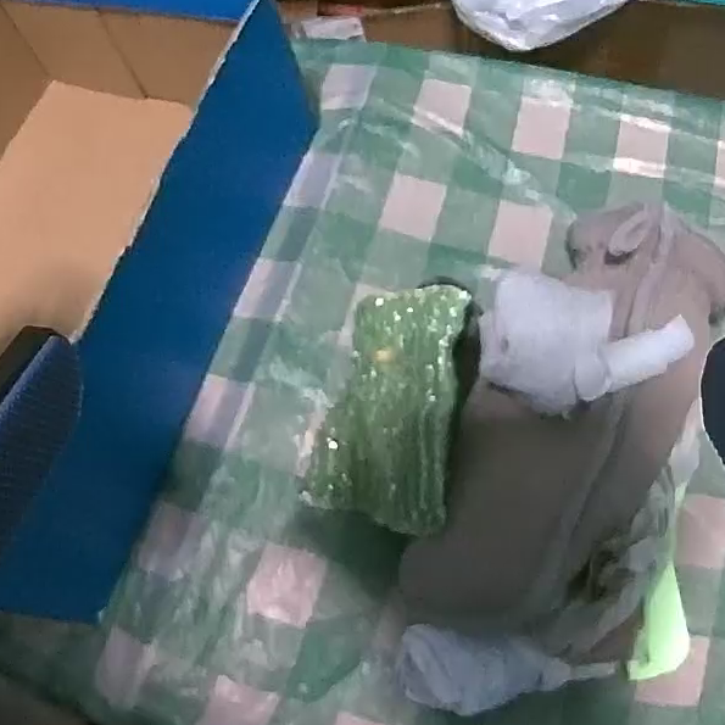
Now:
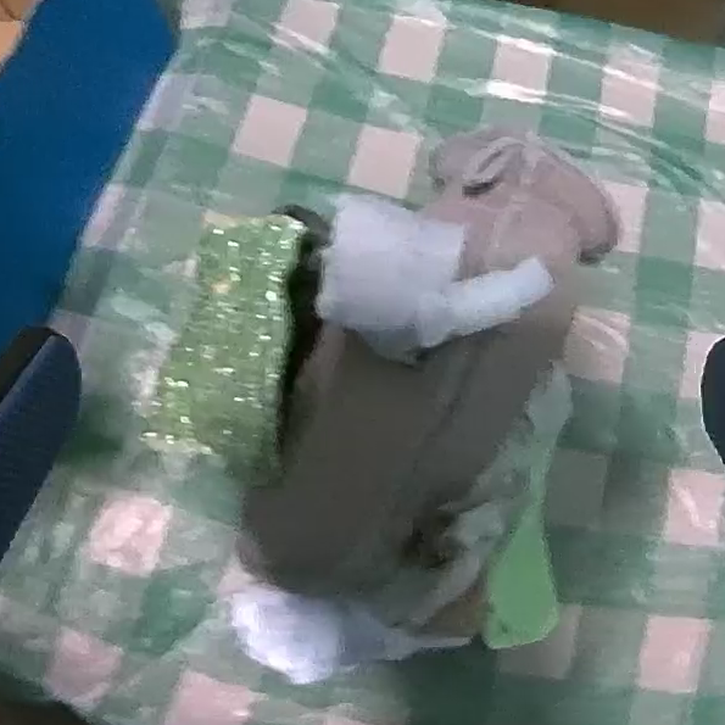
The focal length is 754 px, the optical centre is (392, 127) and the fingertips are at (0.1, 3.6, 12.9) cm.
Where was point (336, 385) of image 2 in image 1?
[496, 441]
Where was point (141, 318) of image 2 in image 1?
[299, 384]
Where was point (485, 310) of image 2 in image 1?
[637, 367]
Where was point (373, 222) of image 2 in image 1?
[532, 291]
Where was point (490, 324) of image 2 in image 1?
[640, 379]
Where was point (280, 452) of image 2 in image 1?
[446, 504]
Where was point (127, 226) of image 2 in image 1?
[281, 298]
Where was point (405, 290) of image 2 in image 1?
[563, 352]
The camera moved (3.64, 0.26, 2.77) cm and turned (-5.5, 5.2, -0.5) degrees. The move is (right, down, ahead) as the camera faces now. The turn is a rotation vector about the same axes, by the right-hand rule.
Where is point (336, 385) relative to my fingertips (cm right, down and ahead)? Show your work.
Match in image 1: (496, 441)
Lens distortion: too large to triangulate
Estimated depth ≈ 27.3 cm
Right of the camera ≈ -2.1 cm
Down from the camera ≈ 9.8 cm
Offset = (right, down, depth) − fingertips = (-2.1, 9.8, 27.3) − (0.1, 3.6, 12.9) = (-2.2, 6.2, 14.4) cm
Is that point where the fingertips would close? no
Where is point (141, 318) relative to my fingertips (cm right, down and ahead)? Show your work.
Match in image 1: (299, 384)
Lens distortion: too large to triangulate
Estimated depth ≈ 32.3 cm
Right of the camera ≈ -11.4 cm
Down from the camera ≈ 8.7 cm
Offset = (right, down, depth) − fingertips = (-11.4, 8.7, 32.3) − (0.1, 3.6, 12.9) = (-11.5, 5.1, 19.4) cm
Is that point where the fingertips would close? no
